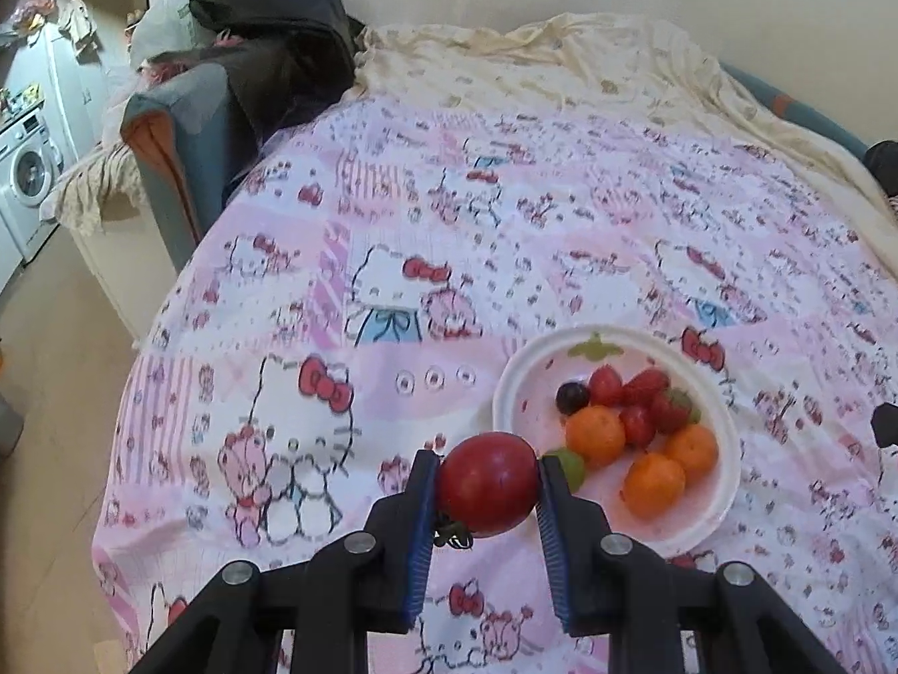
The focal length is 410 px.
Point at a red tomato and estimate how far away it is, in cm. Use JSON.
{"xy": [488, 480], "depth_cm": 10.4}
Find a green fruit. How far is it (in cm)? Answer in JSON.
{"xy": [574, 462], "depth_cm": 25.7}
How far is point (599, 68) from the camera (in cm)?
101.6
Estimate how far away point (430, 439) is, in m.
0.276
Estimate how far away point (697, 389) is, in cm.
31.7
